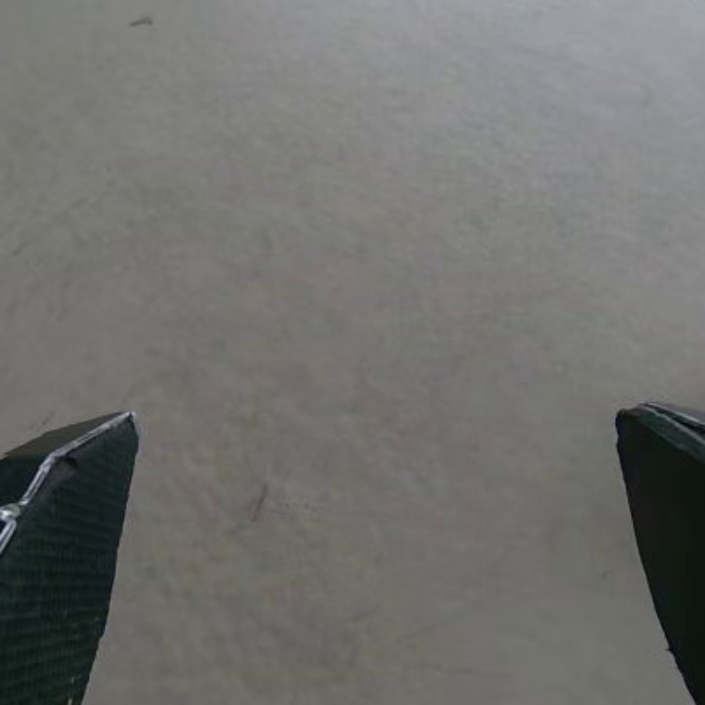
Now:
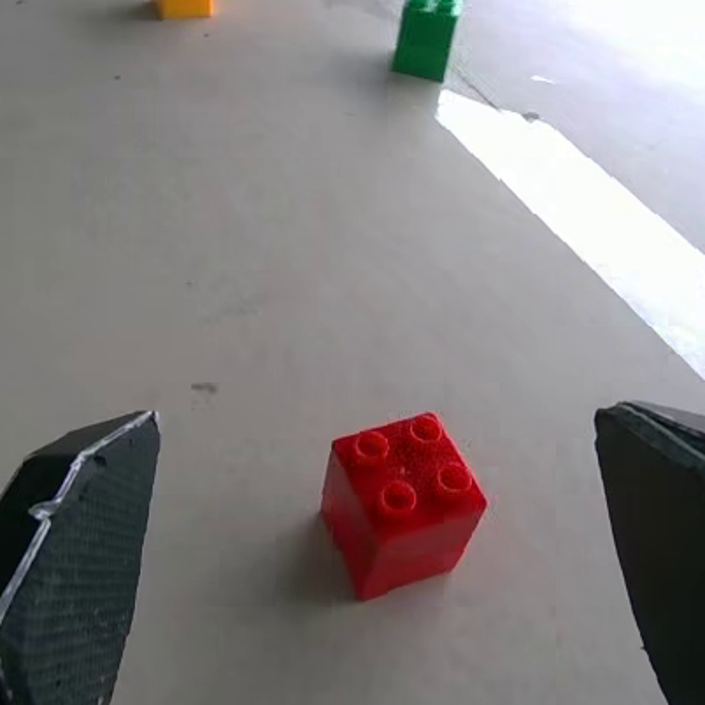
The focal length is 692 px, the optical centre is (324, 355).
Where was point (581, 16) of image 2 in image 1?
out of view
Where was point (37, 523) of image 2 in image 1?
on the gripper
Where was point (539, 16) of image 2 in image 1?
out of view
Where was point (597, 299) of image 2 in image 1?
out of view
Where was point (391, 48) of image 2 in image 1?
out of view
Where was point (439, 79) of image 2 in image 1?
out of view
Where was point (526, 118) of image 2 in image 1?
out of view
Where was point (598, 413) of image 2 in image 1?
on the gripper
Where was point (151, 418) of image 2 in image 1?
on the gripper
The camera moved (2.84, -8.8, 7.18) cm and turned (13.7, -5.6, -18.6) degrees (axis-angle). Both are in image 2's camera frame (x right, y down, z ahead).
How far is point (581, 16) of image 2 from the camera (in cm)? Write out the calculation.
Match in image 1: out of view, so can't triangulate
Depth by eye ≈ 48.7 cm
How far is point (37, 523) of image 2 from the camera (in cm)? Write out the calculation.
Match in image 1: it moves with the camera, so can't triangulate
Depth by eye ≈ 6.8 cm
